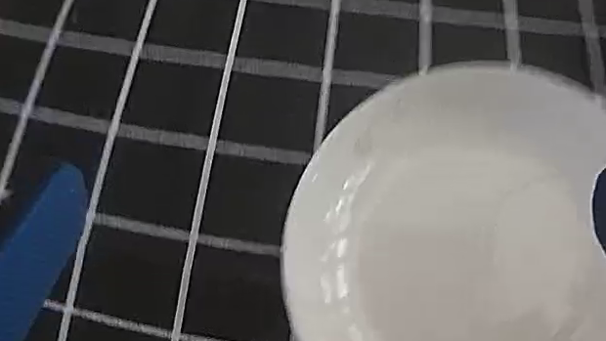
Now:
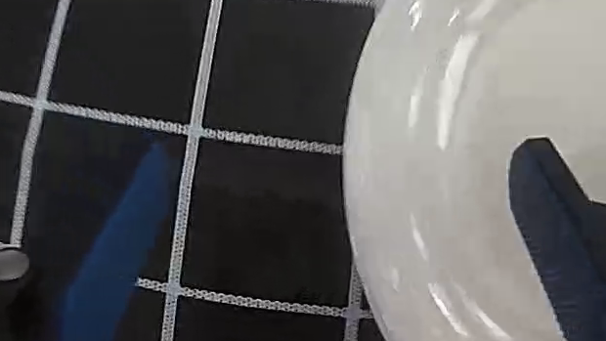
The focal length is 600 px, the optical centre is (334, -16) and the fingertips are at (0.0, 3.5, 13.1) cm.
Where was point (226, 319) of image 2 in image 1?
out of view
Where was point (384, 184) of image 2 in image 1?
[307, 277]
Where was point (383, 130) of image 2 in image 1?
[307, 243]
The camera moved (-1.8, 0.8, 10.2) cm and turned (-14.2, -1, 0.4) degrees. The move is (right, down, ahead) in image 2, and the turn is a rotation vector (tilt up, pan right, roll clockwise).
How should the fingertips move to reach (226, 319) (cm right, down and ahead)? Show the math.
Match in image 1: out of view, so can't triangulate
Estimated depth ≈ 14.6 cm
Right of the camera ≈ -3.0 cm
Down from the camera ≈ 9.3 cm
Offset = (right, down, depth) - fingertips = (-3.0, 9.3, 14.6) - (0.0, 3.5, 13.1) = (-3.0, 5.8, 1.5) cm
If I closed now, would that point be between the fingertips? no
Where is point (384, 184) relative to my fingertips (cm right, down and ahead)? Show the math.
Match in image 1: (307, 277)
Lens distortion: too large to triangulate
Estimated depth ≈ 13.8 cm
Right of the camera ≈ 1.2 cm
Down from the camera ≈ 4.8 cm
Offset = (right, down, depth) - fingertips = (1.2, 4.8, 13.8) - (0.0, 3.5, 13.1) = (1.2, 1.3, 0.7) cm
If I closed now, would that point be between the fingertips? maybe
